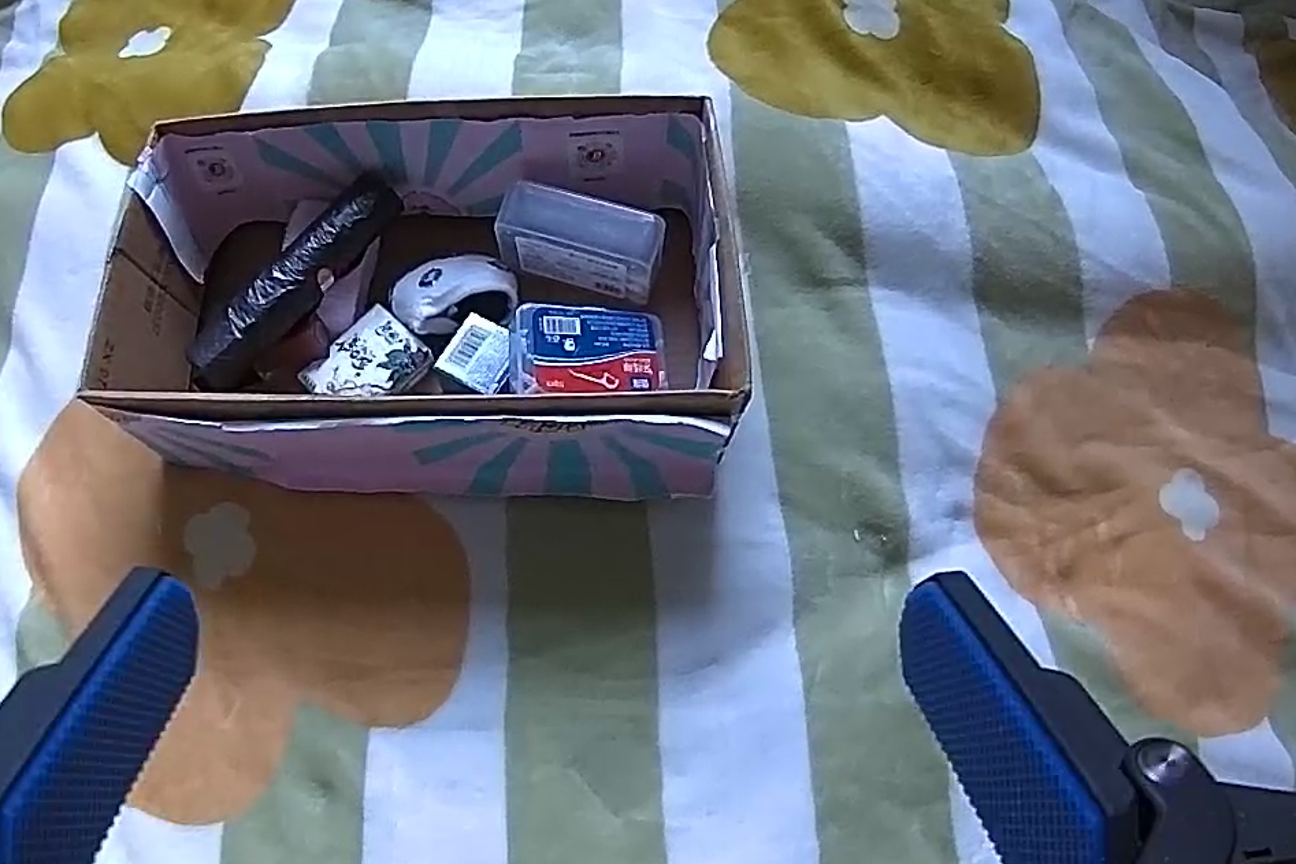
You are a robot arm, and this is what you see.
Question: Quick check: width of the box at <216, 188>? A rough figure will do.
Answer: 8 inches

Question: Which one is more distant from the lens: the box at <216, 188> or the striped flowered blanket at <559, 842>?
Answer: The box

